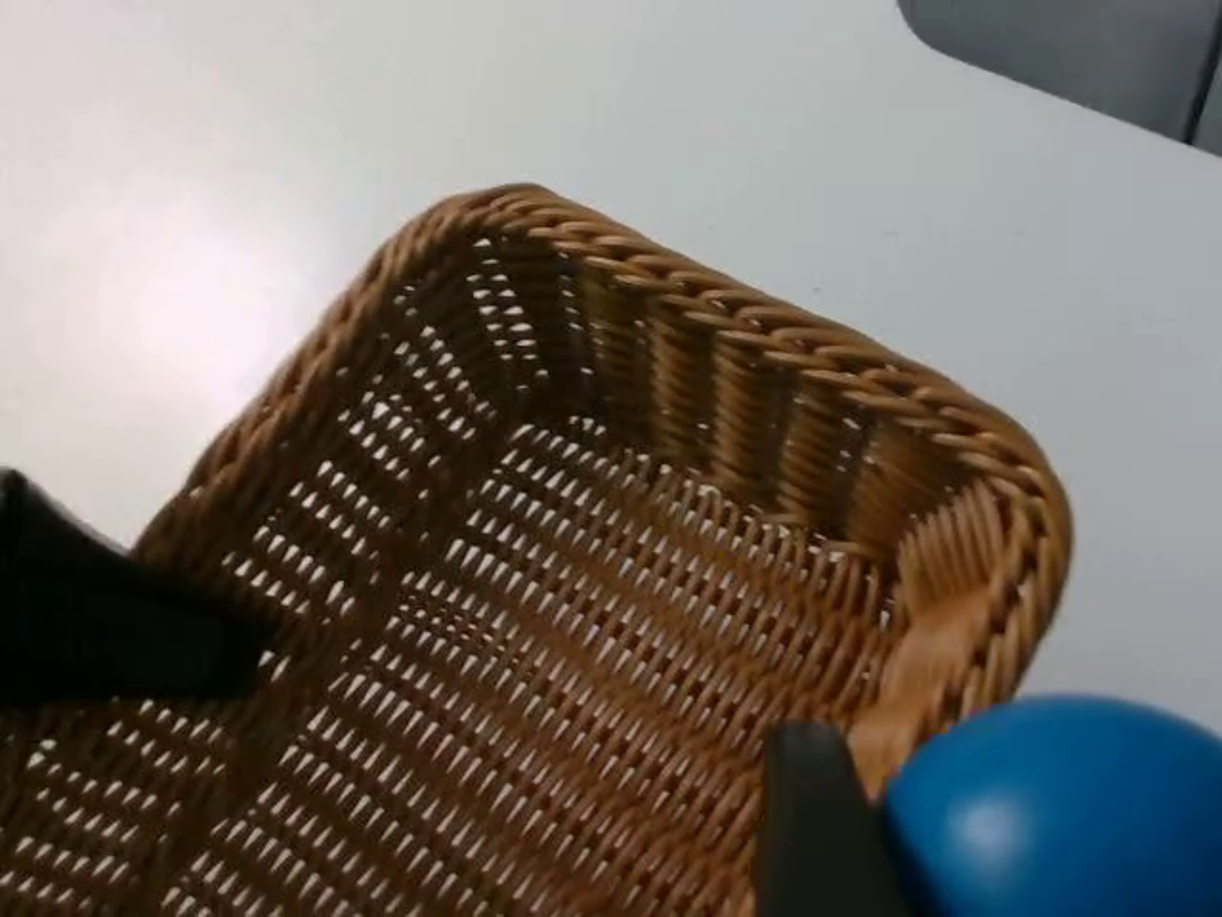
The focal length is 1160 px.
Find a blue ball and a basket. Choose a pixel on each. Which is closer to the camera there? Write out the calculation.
Blue ball: pixel (1054, 807), depth ≈ 9.6 cm
Basket: pixel (575, 514), depth ≈ 37.3 cm
Compare the depths: 9.6 < 37.3
Closer: blue ball
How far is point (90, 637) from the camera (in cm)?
28.5
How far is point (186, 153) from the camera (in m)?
0.606
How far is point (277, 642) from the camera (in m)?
0.338
